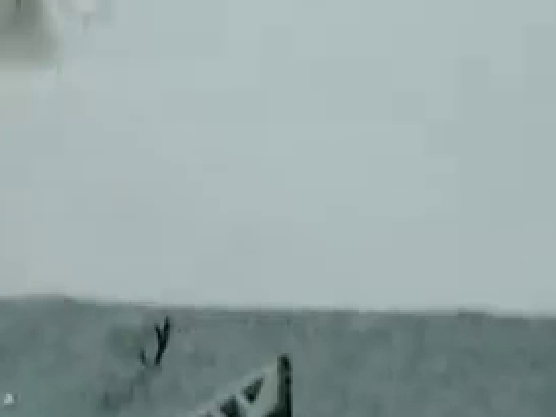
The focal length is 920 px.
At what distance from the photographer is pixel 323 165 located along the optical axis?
592mm

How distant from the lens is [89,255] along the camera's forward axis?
0.689 m

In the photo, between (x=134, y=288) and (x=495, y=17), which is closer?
(x=495, y=17)

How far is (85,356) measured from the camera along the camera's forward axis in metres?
0.640

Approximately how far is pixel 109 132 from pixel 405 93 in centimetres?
20.2

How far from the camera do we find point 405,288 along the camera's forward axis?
62.3 cm

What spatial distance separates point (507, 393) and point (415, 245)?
0.368ft

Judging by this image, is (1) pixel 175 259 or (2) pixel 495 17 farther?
(1) pixel 175 259

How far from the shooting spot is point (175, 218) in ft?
2.131

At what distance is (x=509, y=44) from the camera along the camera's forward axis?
51.7cm

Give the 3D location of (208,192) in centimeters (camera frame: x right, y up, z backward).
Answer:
(-4.6, 1.1, -62.8)

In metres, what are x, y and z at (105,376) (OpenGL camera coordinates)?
(-0.111, -0.109, -0.618)

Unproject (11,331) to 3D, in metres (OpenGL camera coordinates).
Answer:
(-0.187, -0.087, -0.681)

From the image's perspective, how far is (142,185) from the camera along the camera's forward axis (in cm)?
64.3

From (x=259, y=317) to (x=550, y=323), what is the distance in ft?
0.660

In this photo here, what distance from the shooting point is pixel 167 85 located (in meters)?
0.596

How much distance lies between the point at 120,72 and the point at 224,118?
7.1 cm

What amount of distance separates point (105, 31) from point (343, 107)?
0.155 metres

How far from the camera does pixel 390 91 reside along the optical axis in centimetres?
55.2

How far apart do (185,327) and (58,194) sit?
129 mm
